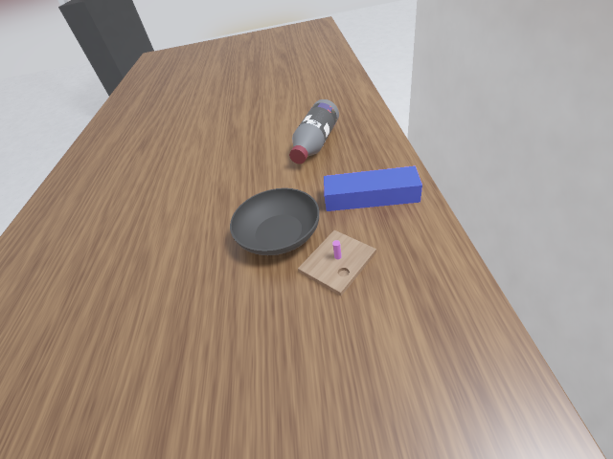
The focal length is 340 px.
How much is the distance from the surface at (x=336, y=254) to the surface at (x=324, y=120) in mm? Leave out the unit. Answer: 302
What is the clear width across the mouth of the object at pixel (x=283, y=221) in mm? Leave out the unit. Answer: 123
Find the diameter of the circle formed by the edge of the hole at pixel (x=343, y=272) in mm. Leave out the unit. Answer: 15
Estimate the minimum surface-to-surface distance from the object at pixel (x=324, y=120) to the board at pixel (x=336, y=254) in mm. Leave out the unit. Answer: 167
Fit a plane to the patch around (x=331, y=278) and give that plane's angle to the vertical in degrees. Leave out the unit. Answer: 90
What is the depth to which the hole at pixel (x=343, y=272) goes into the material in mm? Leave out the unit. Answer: 6
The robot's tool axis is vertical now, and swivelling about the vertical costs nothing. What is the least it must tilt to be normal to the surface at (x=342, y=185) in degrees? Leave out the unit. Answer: 0
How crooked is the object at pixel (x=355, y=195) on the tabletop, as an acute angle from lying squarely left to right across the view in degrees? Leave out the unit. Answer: 1
